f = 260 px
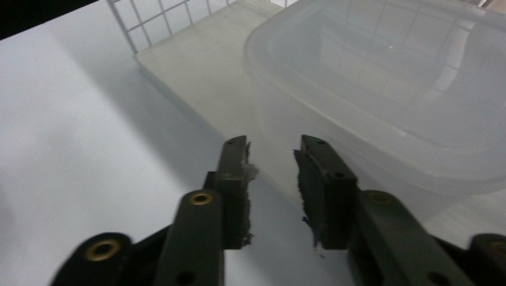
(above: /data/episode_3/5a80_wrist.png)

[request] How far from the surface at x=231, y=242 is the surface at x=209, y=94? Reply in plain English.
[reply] About 143 millimetres apart.
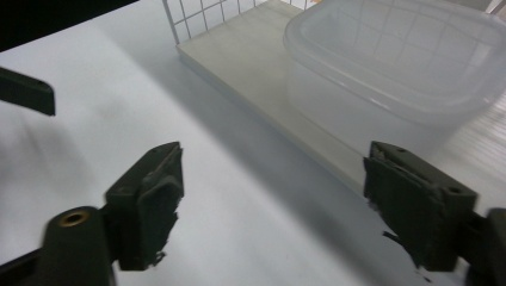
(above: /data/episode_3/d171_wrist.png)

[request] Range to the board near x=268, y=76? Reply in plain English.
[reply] Estimated at 243 millimetres.
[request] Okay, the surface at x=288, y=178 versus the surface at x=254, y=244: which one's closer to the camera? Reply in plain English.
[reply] Looks like the surface at x=254, y=244.
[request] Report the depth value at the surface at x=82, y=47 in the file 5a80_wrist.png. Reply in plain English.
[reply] It's about 280 millimetres away.
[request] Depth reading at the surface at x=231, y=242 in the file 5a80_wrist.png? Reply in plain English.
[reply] Somewhere near 80 millimetres.
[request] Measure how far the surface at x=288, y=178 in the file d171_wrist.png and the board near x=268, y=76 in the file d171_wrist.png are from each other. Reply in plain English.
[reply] Best guess: 101 millimetres.
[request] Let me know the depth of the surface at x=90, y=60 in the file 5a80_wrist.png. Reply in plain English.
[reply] That's 265 millimetres.
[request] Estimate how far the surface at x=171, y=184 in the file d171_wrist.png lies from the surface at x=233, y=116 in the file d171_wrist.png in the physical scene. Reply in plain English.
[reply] Best guess: 158 millimetres.
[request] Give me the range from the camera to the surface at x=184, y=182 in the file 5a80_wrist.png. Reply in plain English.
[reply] Somewhere near 178 millimetres.
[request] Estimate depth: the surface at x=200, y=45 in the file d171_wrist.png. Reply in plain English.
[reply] It's about 282 millimetres away.
